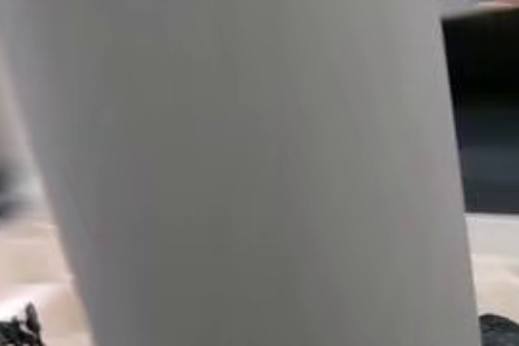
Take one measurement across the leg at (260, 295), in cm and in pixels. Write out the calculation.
Physical size ≈ 3.3 cm
Edges: (89, 319), (470, 267)
Size in pixels = sqrt((470 - 89)^2 + (319 - 267)^2) = 385 px
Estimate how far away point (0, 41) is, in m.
0.062
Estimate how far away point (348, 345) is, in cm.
6.0
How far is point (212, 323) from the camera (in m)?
0.060
